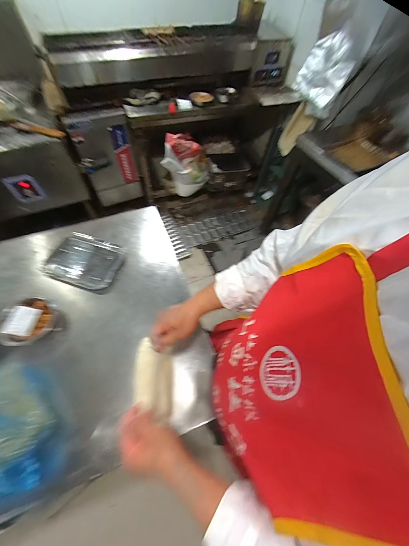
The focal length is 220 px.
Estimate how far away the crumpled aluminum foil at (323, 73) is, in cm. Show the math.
Endpoints: (346, 29), (305, 99)
Actual size ≈ 41.1 cm
Apparent size = √((346 − 305)² + (99 − 29)²) = 81 px
Distance from the camera = focal length × actual size / apparent size = 220 × 41.1 / 81 = 111.6 cm
